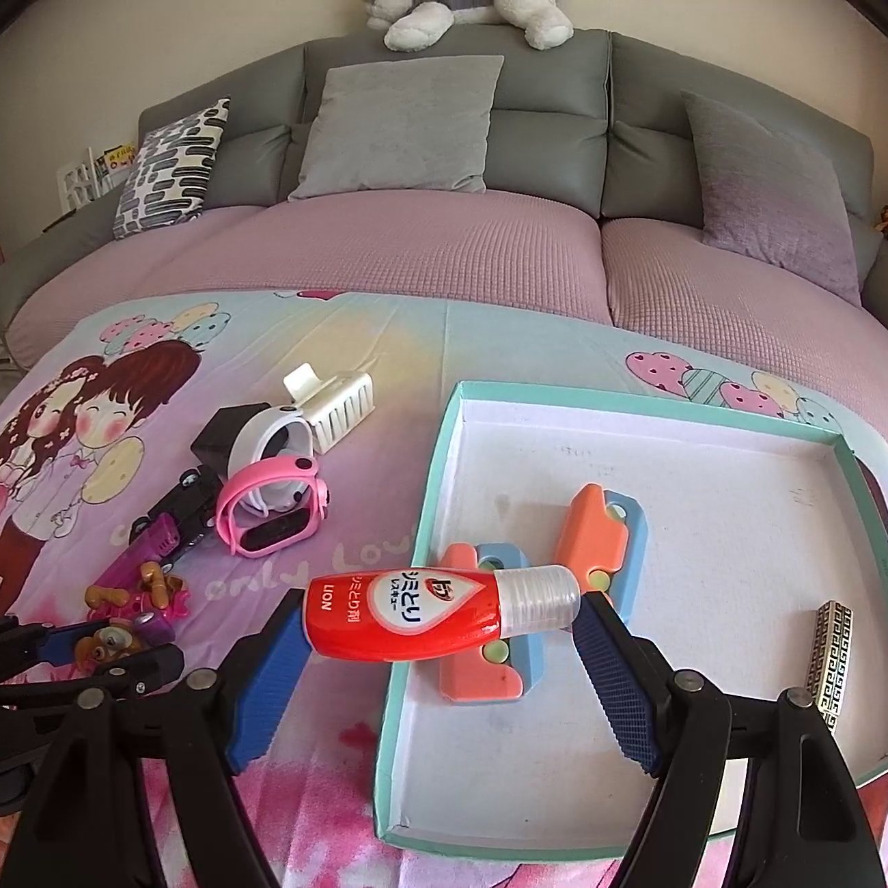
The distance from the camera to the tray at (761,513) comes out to 20.2 centimetres.
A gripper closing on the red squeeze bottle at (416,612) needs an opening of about 2.3 centimetres.
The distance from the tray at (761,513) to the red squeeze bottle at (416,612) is 22.6 centimetres.
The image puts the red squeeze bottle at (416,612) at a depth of 10.2 centimetres.
